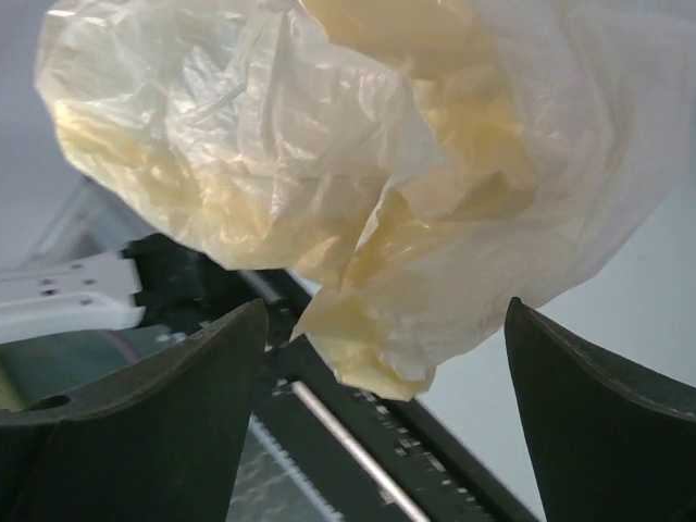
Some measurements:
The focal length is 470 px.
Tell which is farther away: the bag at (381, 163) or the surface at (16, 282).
The surface at (16, 282)

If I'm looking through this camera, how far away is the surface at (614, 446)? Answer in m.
0.08 metres

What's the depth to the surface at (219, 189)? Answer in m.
0.14 metres

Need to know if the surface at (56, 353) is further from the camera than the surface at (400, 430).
Yes

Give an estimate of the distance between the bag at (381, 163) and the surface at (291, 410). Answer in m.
0.45 metres

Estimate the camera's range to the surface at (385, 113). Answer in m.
0.13 metres

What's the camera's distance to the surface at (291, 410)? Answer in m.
0.53 metres

